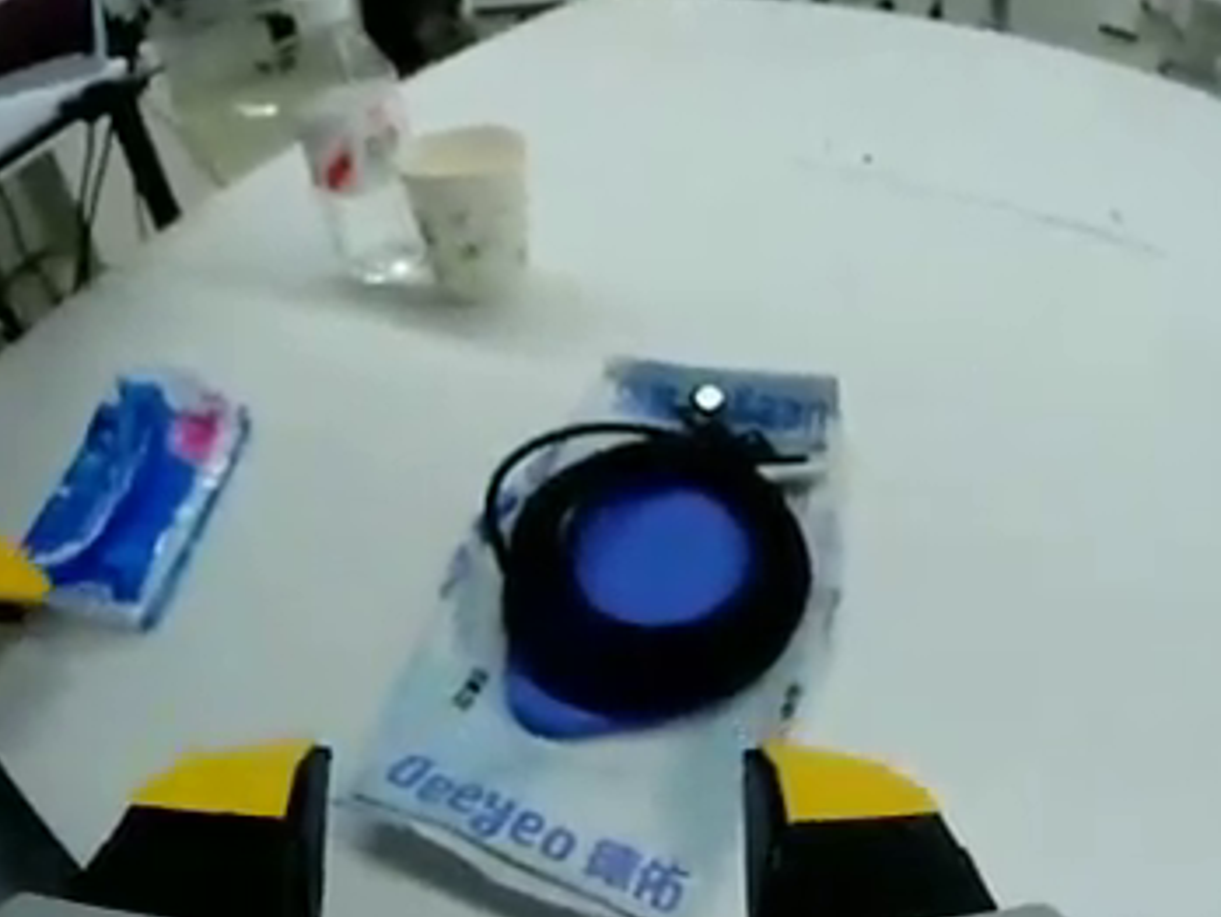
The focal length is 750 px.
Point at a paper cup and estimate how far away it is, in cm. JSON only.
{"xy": [463, 176], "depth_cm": 34.6}
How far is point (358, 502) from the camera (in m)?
0.31
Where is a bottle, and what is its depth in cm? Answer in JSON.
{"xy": [355, 124], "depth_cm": 37.0}
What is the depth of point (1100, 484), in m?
0.24
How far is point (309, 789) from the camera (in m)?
0.09
